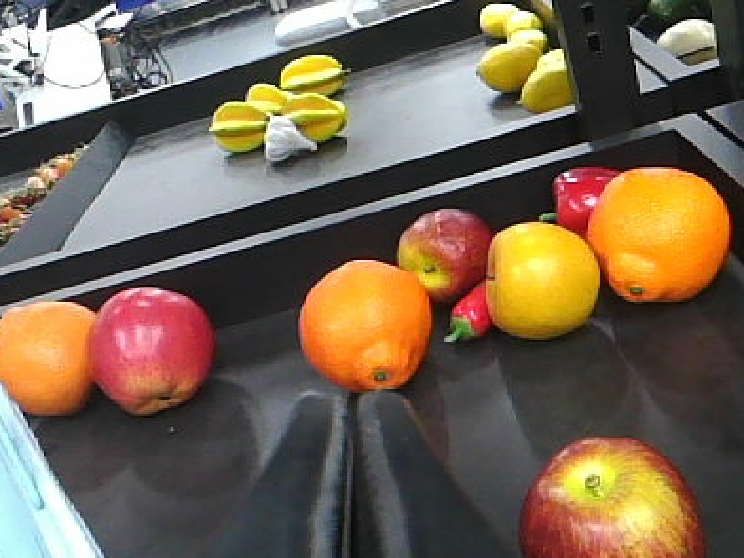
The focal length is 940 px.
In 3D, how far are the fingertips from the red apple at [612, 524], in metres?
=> 0.306 m
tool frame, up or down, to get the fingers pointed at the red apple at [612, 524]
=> down
